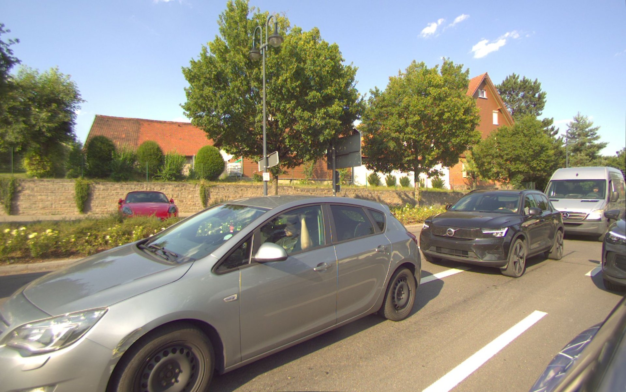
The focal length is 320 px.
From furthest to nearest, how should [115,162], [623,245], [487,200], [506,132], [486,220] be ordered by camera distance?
[506,132], [115,162], [487,200], [486,220], [623,245]

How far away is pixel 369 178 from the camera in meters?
30.1

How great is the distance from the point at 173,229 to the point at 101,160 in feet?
66.1

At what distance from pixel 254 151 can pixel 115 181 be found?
10.3m

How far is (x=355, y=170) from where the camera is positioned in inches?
1187

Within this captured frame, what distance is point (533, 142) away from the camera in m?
22.3

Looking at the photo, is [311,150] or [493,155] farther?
[493,155]

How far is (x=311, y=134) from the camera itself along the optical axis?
1310cm

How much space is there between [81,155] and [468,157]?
34.7m

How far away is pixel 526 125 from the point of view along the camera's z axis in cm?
2286

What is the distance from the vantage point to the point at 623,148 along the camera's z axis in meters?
38.5

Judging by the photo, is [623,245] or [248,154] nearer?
[623,245]

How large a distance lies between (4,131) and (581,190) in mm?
27514

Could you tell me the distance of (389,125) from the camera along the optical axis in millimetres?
16998

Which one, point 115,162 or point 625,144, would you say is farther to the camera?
point 625,144

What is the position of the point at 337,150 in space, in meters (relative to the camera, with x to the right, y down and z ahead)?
(1.37, -1.91, 15.43)

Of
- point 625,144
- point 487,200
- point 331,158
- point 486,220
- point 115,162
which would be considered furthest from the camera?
point 625,144

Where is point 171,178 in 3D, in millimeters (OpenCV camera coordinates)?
(-9258, -909, 21725)

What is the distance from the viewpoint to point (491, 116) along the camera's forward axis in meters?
36.7

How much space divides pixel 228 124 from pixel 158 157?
37.1 feet

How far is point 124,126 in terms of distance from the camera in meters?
38.9

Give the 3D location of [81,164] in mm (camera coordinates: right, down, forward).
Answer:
(-13657, -1627, 19450)

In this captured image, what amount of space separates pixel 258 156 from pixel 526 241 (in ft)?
31.8
